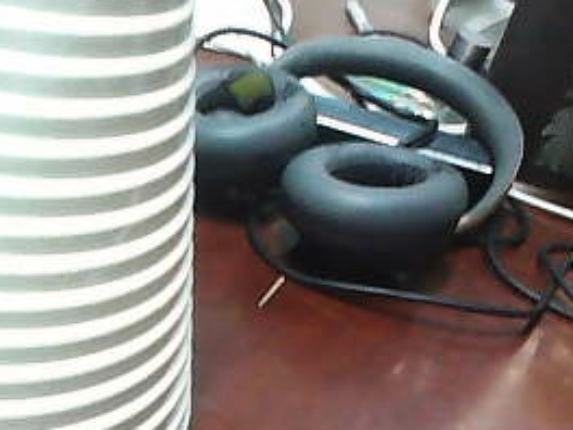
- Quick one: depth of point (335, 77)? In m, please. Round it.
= 0.62
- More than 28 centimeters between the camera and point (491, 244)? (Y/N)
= Y.
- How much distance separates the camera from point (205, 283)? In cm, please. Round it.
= 43
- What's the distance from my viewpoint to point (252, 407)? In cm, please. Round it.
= 37
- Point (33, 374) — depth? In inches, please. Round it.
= 10
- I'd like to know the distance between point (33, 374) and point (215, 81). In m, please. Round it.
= 0.28
